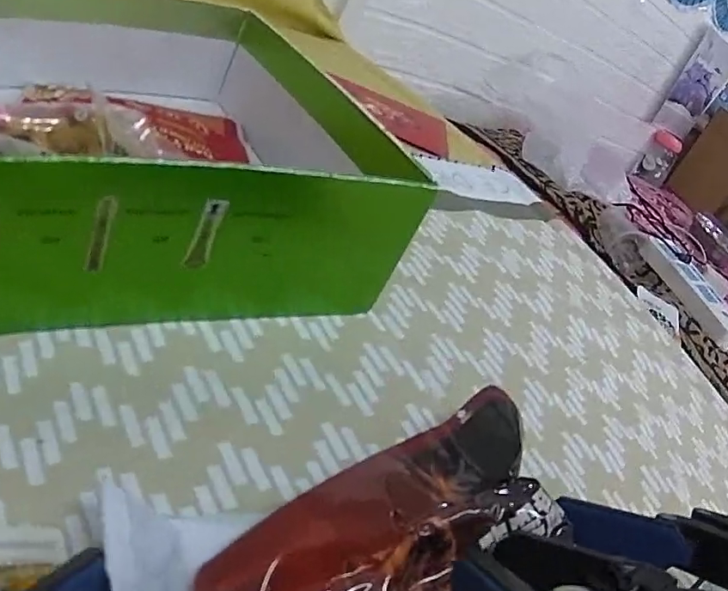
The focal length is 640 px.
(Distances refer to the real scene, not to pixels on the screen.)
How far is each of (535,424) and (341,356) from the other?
0.095 meters

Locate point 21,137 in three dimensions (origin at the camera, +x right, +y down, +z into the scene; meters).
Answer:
(-0.118, -0.061, 0.199)

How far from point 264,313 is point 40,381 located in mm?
93

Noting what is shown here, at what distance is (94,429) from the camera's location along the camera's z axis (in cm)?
17.8

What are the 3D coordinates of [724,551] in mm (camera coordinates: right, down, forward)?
(133, 85, 192)

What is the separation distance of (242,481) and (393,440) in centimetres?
6.4

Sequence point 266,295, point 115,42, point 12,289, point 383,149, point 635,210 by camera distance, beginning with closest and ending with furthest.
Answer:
point 12,289 → point 266,295 → point 383,149 → point 115,42 → point 635,210

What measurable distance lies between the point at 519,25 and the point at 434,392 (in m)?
0.815

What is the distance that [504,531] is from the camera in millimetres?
177

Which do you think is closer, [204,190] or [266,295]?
[204,190]

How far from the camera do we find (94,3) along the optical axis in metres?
0.310

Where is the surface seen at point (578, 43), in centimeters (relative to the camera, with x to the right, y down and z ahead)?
(36.8, -44.0, 99.7)

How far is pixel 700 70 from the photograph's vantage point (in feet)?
4.039

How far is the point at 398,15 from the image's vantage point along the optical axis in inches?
30.79

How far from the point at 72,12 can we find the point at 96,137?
0.157 metres

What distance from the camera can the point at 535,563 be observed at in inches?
6.69

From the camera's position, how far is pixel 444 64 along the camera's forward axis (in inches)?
34.87

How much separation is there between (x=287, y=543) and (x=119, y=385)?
0.285ft

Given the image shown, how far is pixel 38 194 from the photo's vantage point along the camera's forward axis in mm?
162

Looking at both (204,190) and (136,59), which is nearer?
(204,190)

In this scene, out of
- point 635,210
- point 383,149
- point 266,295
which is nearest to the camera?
point 266,295

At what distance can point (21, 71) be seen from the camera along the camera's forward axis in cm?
31.1

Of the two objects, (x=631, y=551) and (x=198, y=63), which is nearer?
(x=631, y=551)
